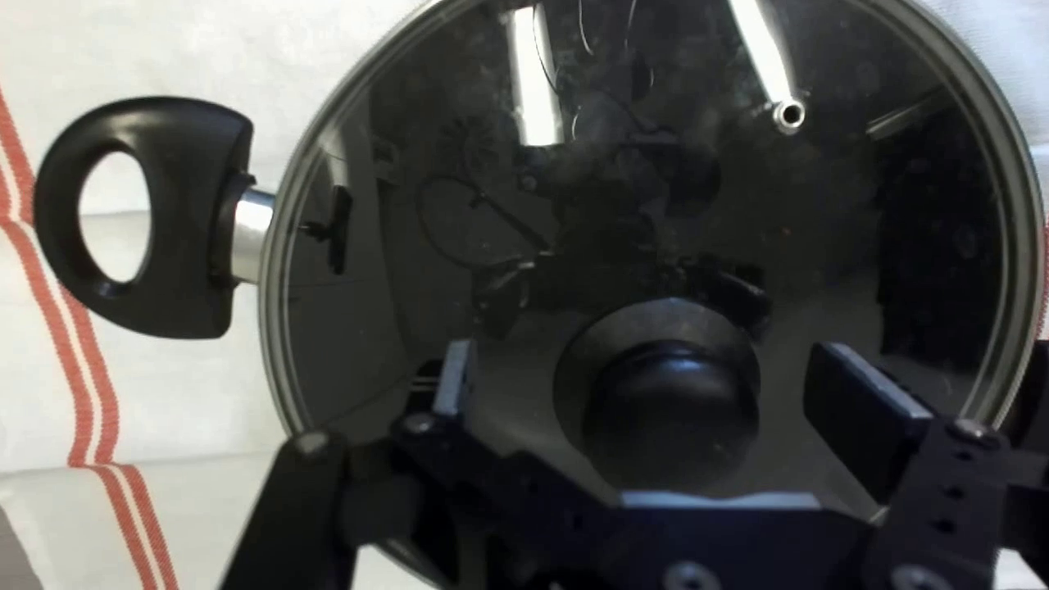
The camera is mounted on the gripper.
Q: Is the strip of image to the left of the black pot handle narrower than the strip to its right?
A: Yes.
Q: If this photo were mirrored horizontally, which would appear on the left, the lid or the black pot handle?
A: The lid.
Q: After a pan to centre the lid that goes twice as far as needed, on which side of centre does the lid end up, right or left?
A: Left.
